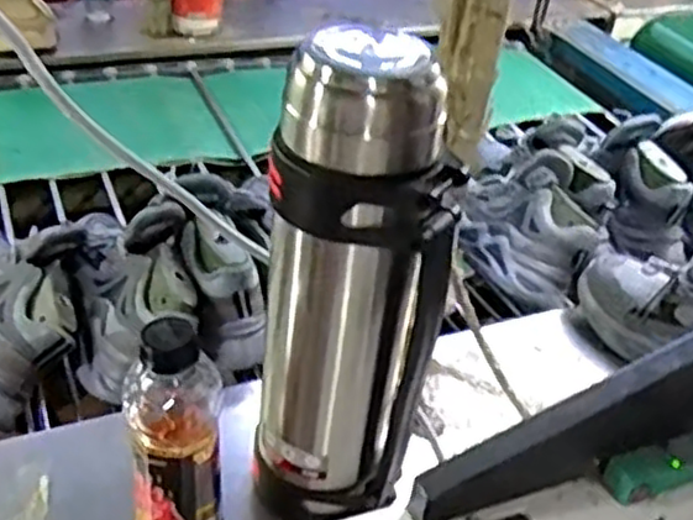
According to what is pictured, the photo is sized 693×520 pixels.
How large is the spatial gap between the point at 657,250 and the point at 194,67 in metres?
0.828

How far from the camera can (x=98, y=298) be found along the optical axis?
854 millimetres

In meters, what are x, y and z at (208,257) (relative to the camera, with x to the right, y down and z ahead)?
(-0.144, -0.002, 0.859)

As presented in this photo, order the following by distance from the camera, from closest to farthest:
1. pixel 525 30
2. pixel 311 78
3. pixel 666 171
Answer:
pixel 311 78
pixel 666 171
pixel 525 30

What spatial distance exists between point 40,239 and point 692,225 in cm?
84.1

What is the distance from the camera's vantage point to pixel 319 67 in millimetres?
513

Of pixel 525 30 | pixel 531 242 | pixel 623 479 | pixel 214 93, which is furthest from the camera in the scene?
pixel 525 30

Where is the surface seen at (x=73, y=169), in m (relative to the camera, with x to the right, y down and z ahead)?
(-0.370, -0.122, 1.122)

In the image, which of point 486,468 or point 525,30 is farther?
point 525,30

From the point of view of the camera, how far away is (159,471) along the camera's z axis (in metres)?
0.589

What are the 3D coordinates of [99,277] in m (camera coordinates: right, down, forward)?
(-0.262, 0.019, 0.876)

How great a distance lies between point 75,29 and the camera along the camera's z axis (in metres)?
1.443

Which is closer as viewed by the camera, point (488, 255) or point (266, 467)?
point (266, 467)

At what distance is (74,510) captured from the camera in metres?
0.691

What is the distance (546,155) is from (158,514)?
0.669m

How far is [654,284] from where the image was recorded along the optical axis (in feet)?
2.900

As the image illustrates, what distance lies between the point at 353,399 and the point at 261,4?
1213 mm

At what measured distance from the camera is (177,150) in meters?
1.284

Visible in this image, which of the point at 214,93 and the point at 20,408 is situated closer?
the point at 20,408

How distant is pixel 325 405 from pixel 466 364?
28.8 centimetres

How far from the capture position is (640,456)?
0.584 m

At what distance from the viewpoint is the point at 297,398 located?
2.158ft

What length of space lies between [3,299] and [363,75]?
494mm
